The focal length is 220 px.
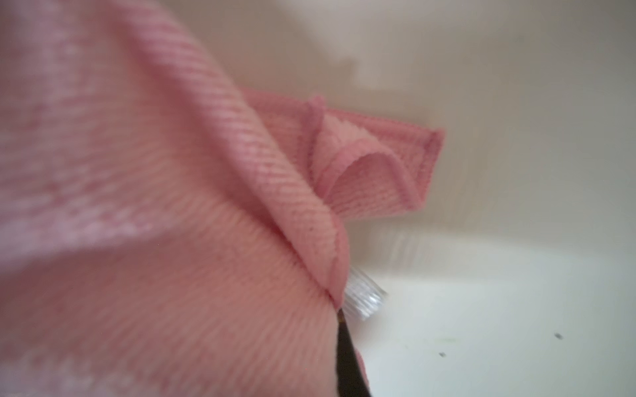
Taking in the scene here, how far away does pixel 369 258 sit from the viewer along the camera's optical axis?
0.101 m

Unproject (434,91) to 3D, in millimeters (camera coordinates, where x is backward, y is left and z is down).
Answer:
(-71, -37, -32)

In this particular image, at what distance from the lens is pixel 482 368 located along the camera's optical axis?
0.128 m

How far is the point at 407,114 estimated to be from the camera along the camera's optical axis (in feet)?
0.241

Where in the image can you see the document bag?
(365, 295)

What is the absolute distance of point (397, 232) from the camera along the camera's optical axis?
3.73 inches

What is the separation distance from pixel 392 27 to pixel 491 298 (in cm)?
11.9

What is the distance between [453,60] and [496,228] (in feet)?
0.217

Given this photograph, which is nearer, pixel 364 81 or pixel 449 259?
pixel 364 81

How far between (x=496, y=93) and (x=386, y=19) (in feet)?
0.140

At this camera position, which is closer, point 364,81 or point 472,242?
point 364,81

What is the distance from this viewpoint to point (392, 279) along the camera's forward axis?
10.6 cm

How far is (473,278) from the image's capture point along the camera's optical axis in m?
0.103

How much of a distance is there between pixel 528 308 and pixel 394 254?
0.247ft

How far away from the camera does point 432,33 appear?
66 mm

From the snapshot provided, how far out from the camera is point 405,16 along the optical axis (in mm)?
64

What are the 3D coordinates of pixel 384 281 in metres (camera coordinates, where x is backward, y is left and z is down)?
(-0.106, -0.032, 0.037)

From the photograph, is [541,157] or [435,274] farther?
[435,274]
